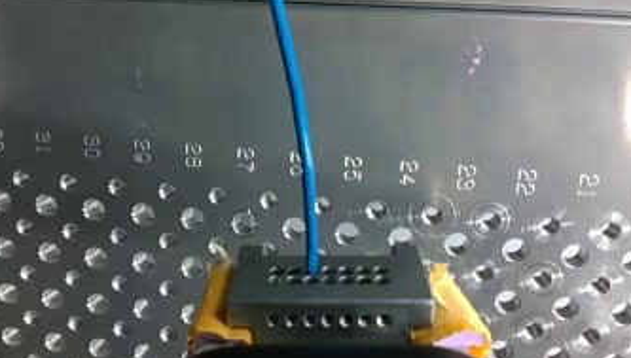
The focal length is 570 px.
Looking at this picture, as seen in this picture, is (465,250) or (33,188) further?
(33,188)

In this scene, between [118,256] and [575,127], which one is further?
[118,256]

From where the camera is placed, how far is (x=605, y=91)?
18.8 centimetres

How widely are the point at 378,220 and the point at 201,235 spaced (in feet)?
0.224

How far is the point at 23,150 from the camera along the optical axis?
224 millimetres

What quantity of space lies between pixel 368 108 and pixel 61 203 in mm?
126

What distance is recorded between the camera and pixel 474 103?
0.195m

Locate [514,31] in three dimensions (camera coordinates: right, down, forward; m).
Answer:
(0.065, -0.048, 0.189)

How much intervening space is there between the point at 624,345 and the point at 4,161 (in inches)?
9.61

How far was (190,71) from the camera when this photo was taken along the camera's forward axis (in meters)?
0.208

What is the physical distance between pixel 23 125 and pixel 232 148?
83 mm

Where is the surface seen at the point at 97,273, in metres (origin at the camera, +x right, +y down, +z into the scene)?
(-0.088, 0.038, 0.231)

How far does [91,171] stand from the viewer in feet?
0.727

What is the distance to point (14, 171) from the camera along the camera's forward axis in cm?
22.7

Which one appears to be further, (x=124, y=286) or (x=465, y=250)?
(x=124, y=286)

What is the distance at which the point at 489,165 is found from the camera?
7.82 inches

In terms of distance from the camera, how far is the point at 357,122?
0.202 meters
